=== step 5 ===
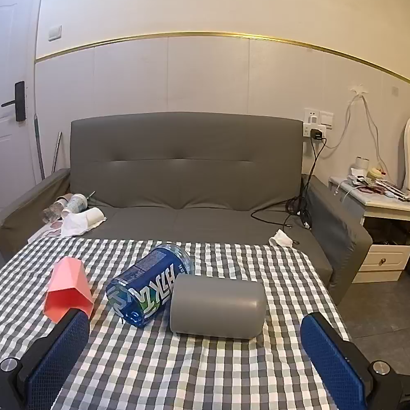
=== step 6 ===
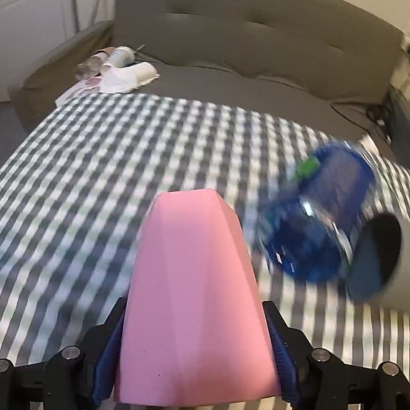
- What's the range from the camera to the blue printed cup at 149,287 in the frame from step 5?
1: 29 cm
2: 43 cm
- 1
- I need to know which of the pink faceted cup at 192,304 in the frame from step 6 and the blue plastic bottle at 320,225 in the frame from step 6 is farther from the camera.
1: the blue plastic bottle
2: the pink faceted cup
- 1
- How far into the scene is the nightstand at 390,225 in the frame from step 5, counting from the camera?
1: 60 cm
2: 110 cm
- 2
